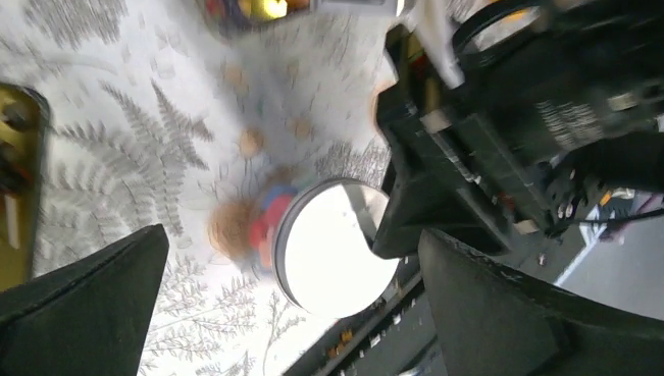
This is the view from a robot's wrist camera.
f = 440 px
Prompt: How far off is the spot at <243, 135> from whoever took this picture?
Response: 28.3 centimetres

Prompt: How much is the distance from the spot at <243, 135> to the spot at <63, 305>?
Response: 21.0 centimetres

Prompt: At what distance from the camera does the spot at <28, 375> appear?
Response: 7.1 centimetres

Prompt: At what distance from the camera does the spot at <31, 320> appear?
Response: 7.1 centimetres

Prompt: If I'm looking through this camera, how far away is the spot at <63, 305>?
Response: 8.1 centimetres

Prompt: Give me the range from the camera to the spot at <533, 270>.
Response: 45.2 centimetres

